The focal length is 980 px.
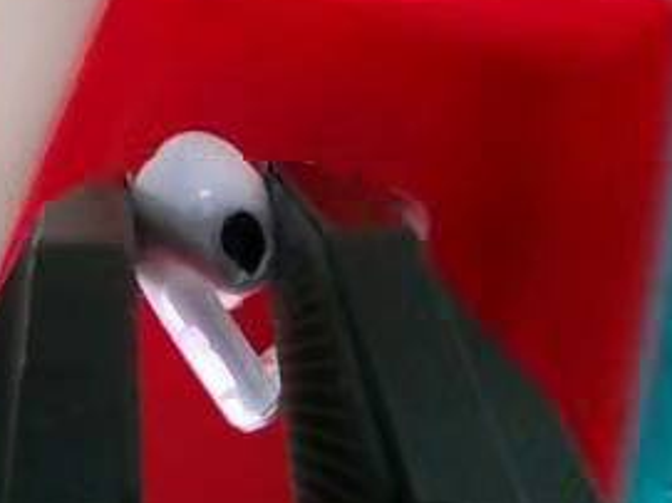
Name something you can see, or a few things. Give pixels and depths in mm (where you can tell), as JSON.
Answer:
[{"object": "earbud", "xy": [207, 209], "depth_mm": 88}, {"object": "red tray", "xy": [363, 75]}]

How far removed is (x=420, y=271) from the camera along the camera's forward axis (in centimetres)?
6.4

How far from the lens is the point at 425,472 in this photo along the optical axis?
0.06 m

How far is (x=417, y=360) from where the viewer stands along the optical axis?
6.2 centimetres

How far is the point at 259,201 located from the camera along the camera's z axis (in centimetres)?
9.0

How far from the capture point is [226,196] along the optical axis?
89 mm
